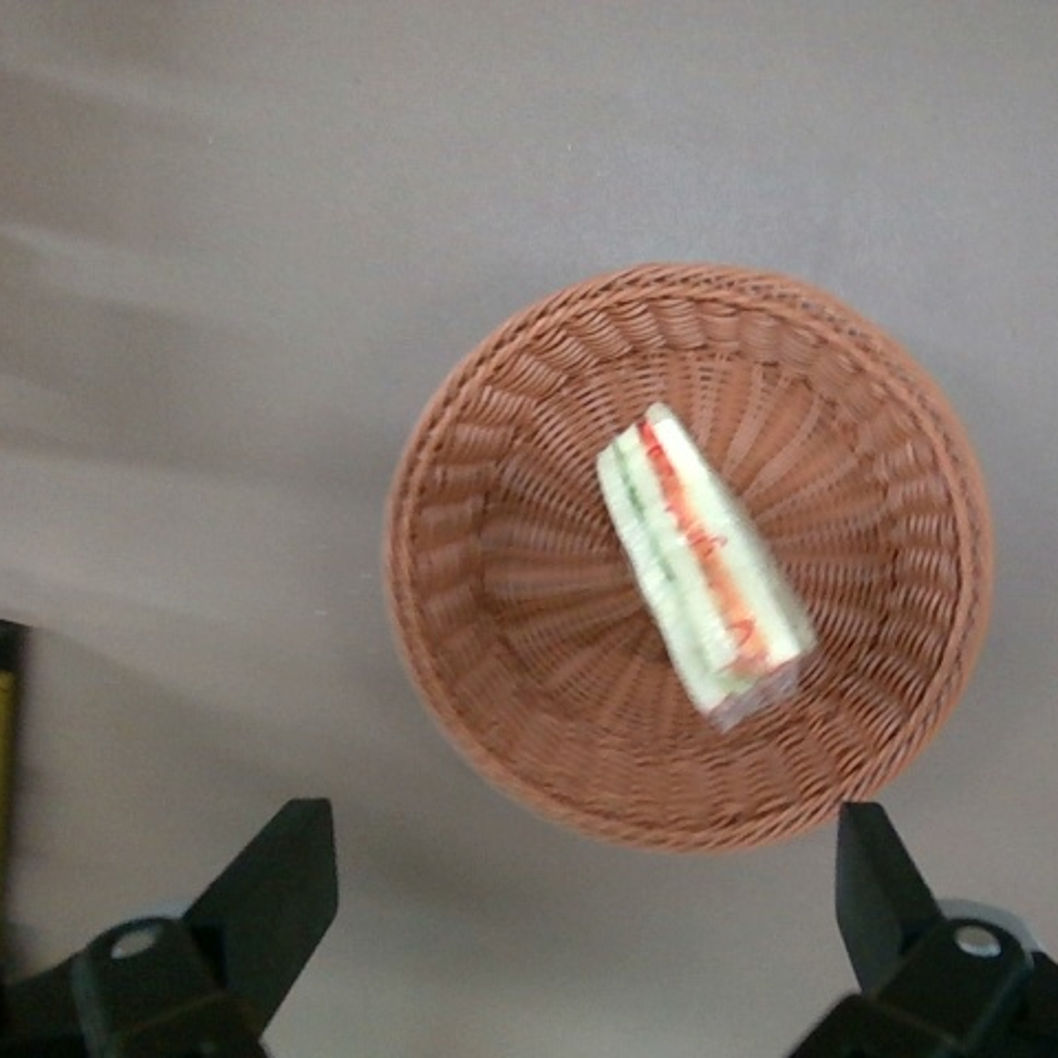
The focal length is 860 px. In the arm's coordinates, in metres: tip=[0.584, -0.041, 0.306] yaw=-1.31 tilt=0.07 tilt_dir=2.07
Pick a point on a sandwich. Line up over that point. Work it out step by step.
Sandwich: pixel (702, 574)
Where the gripper would land: (656, 571)
Gap right in the image: about 0.020 m
Gap up in the image: about 0.001 m
Image right, in the arm's axes = (cos(yaw), sin(yaw)) = (cos(-1.31), sin(-1.31)) = (0.258, -0.966)
Image up, in the arm's axes = (-sin(yaw), cos(yaw)) = (0.966, 0.258)
Move = gap right * image right + gap up * image up = 0.020 * (0.258, -0.966) + 0.001 * (0.966, 0.258) = (0.006, -0.019) m
Goal = tip + move = (0.584, -0.041) + (0.006, -0.019) = (0.590, -0.060) m
Length of the move = sqrt(0.006^2 + (-0.019)^2) = 0.01992 m
Lined up to begin with (within 0.02 m)? 0.01992 < 0.02, so yes
